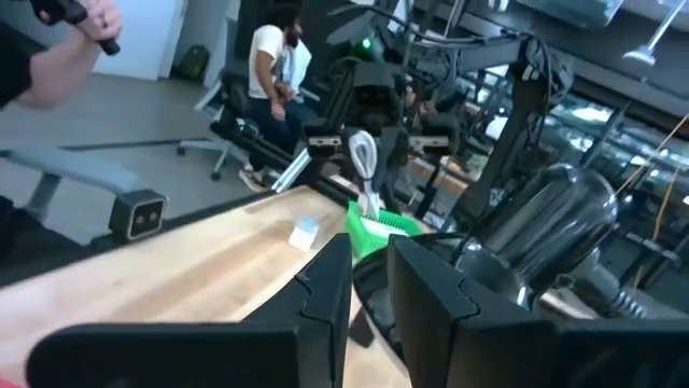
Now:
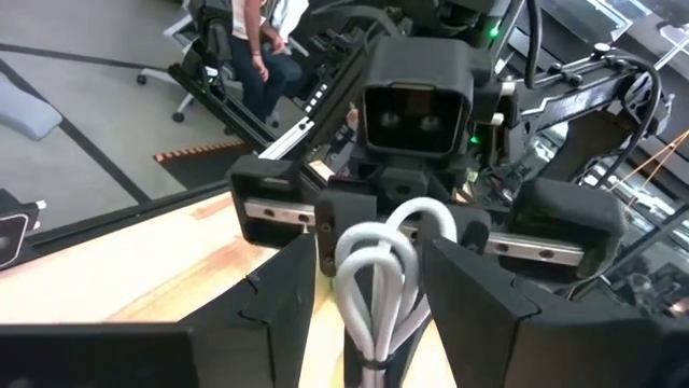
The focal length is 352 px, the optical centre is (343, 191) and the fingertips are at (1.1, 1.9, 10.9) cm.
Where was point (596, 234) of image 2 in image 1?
[448, 130]
